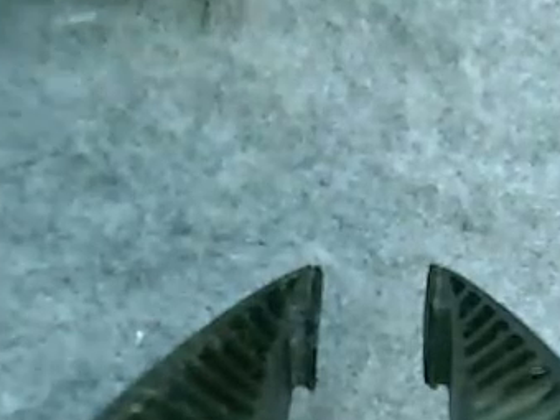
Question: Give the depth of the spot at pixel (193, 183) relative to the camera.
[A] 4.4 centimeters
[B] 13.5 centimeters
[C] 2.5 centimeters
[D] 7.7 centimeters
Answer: [B]

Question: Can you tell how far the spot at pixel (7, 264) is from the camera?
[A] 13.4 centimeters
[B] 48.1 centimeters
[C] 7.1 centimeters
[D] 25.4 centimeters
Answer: [A]

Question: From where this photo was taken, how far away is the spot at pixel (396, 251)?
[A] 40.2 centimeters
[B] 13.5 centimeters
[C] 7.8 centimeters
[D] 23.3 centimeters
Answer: [B]

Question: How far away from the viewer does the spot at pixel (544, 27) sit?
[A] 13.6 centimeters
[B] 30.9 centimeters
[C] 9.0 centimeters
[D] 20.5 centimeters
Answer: [A]

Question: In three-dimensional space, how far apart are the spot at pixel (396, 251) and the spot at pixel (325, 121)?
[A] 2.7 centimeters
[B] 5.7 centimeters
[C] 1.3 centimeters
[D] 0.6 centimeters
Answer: [A]

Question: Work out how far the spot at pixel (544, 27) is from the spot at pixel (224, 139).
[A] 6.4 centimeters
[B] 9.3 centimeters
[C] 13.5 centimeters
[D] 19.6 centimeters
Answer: [A]

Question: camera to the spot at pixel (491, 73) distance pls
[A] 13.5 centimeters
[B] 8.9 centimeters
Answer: [A]

